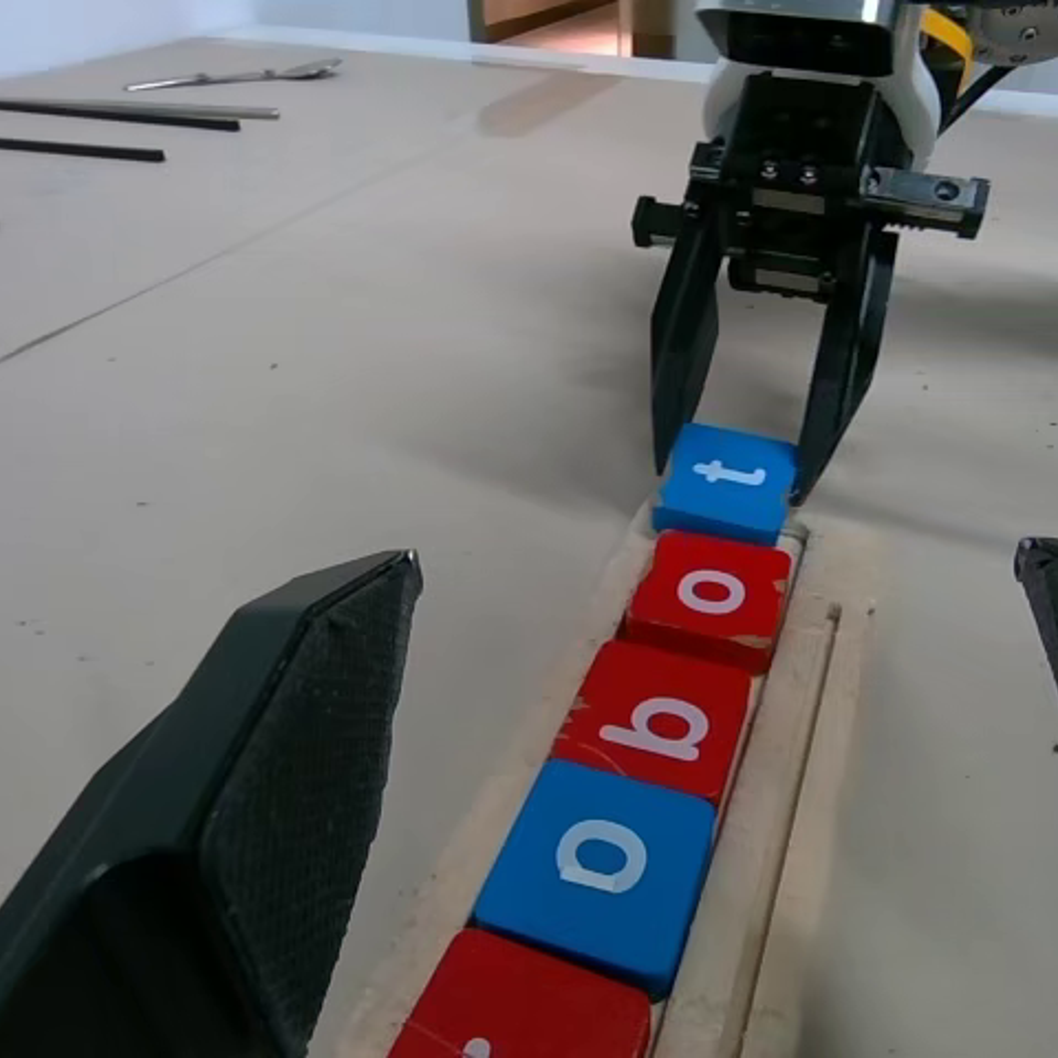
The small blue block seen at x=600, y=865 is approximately 3.1cm in width.
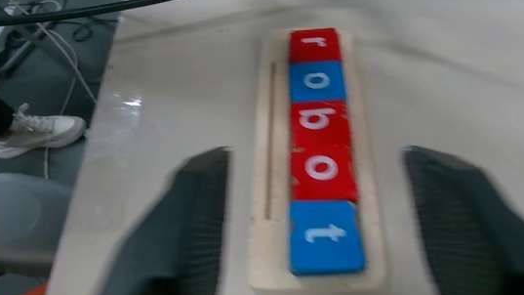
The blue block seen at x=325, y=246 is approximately 3.0cm in width.
